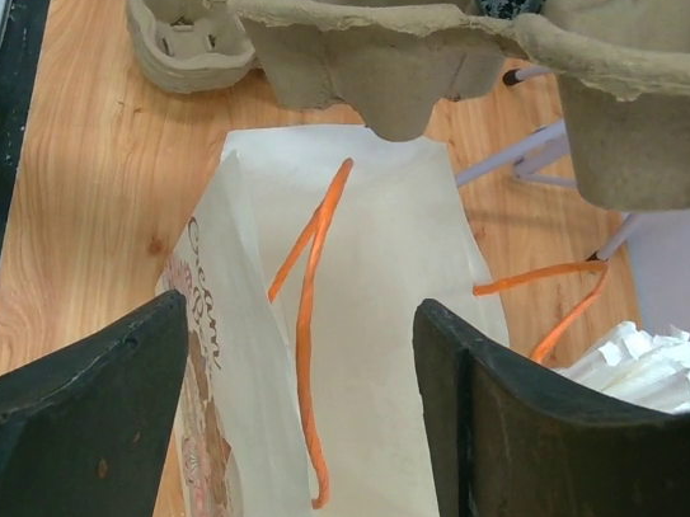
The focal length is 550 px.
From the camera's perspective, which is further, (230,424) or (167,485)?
(167,485)

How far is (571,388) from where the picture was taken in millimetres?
88

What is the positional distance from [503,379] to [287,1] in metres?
0.107

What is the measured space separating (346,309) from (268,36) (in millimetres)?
206

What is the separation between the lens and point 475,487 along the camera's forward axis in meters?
0.091

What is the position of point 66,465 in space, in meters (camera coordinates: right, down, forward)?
(-0.042, 0.031, 0.081)

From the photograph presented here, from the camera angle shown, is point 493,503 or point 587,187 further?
point 587,187

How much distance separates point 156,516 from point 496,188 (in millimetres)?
491

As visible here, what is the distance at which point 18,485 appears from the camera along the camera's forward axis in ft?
0.224

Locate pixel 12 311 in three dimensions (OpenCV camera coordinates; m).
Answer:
(-0.253, 0.041, 0.403)

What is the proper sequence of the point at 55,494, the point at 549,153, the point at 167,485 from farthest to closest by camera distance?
the point at 549,153 > the point at 167,485 > the point at 55,494

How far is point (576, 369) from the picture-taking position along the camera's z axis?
1.262 feet

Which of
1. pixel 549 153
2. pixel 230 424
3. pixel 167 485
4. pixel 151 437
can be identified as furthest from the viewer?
pixel 549 153

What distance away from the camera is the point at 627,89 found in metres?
0.094

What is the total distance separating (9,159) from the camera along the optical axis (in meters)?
0.439

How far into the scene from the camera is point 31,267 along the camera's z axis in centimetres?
41.6

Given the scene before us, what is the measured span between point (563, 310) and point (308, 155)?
49.8 cm

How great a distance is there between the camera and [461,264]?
10.65 inches

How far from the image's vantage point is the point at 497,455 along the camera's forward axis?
80 millimetres

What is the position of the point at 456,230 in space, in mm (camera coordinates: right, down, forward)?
(54, -14, 269)

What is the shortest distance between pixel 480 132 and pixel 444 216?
1.424ft

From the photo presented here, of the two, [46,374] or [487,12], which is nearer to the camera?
[46,374]

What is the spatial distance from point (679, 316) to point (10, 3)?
2.567ft
